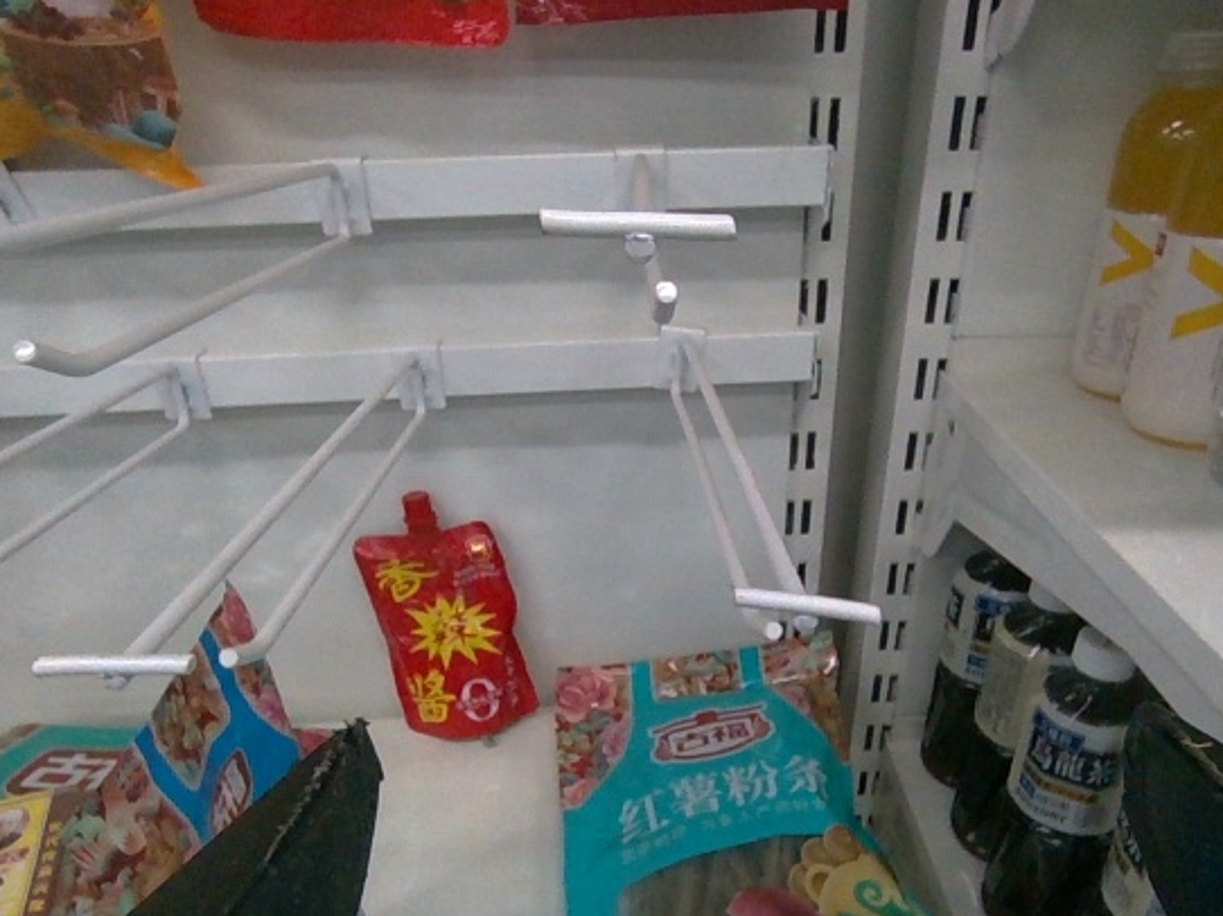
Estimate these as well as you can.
Q: Toward which side of the frame must the red pouch be moved to get to the bottle? Say left or right.
A: right
Q: Would a robot that picked up the red pouch and carried it to the bottle need to move it farther from the camera or closer to the camera?
A: closer
Q: Is a finger opening of 120 mm wide enough for the red pouch? Reply YES or NO.
A: YES
Q: Which vertical direction in the image is the red pouch from the bottle? Answer up or down.
A: down
